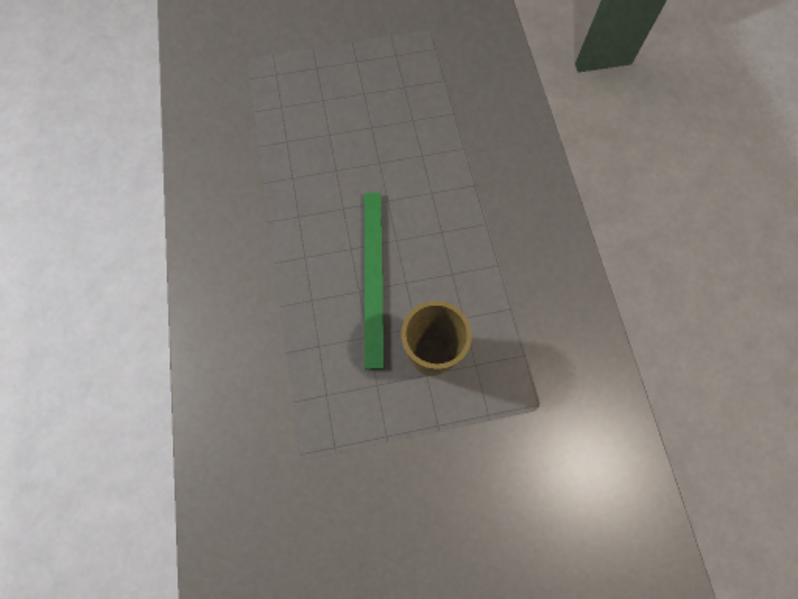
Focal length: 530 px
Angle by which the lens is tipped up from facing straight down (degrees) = 20
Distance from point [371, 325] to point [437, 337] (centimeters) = 7.8
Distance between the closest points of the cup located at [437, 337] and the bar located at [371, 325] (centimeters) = 3.0
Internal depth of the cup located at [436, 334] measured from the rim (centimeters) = 8.9
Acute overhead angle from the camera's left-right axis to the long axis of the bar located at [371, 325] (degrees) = 89
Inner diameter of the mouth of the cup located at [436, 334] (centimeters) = 6.1
